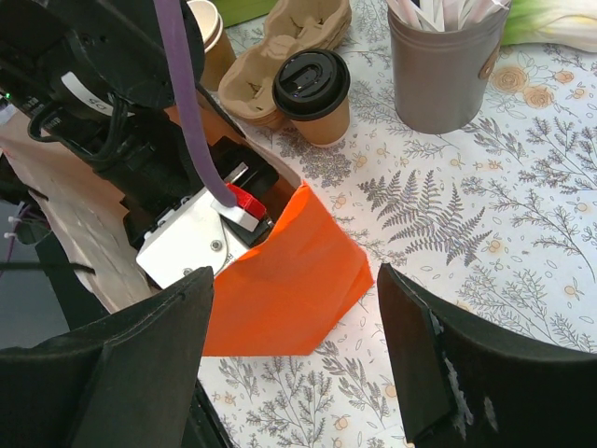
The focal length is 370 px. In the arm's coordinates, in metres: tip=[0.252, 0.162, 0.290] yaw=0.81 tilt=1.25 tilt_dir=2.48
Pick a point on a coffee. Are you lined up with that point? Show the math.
Coffee: at (312, 93)
Spot straight below the gripper: (367, 332)
Offset right in the image ≈ -0.032 m
Offset up in the image ≈ 0.236 m
Image right, in the arm's axes = (cos(yaw), sin(yaw)) = (cos(0.81), sin(0.81)) = (0.689, 0.724)
Image up, in the arm's axes = (-sin(yaw), cos(yaw)) = (-0.724, 0.689)
Move = offset right · image right + offset up · image up = -0.032 · (0.689, 0.724) + 0.236 · (-0.724, 0.689) = (-0.193, 0.139) m
Target = tip + move = (0.252, 0.162) + (-0.193, 0.139) = (0.059, 0.301) m
Distance to move = √((-0.193)² + 0.139²) = 0.238 m
Lined up (within 0.02 m)? 0.238 ≥ 0.02, so no
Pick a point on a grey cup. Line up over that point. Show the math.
Grey cup: at (438, 70)
Spot straight below the gripper: (367, 332)
Offset right in the image ≈ 0.094 m
Offset up in the image ≈ 0.230 m
Image right, in the arm's axes = (cos(yaw), sin(yaw)) = (cos(0.81), sin(0.81)) = (0.689, 0.724)
Image up, in the arm's axes = (-sin(yaw), cos(yaw)) = (-0.724, 0.689)
Move = offset right · image right + offset up · image up = 0.094 · (0.689, 0.724) + 0.230 · (-0.724, 0.689) = (-0.102, 0.227) m
Target = tip + move = (0.252, 0.162) + (-0.102, 0.227) = (0.150, 0.389) m
Distance to move = √((-0.102)² + 0.227²) = 0.249 m
Already lined up (within 0.02 m)? 0.249 ≥ 0.02, so no
